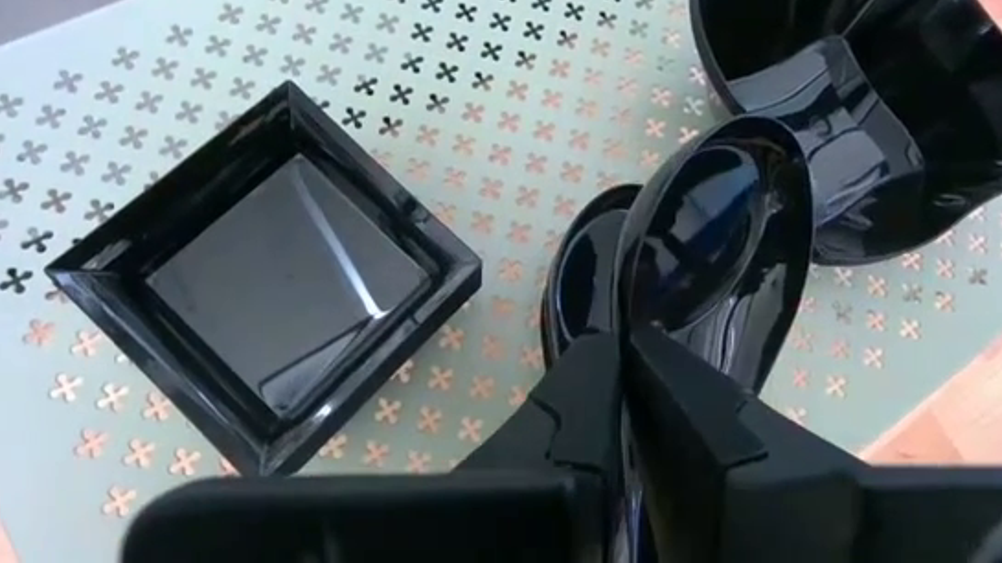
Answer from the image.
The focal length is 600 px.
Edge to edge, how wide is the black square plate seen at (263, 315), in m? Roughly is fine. 0.06
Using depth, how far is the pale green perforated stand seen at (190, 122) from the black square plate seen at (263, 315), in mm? 72
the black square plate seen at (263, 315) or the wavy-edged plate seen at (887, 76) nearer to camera black square plate
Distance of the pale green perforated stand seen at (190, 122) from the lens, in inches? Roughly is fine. 7
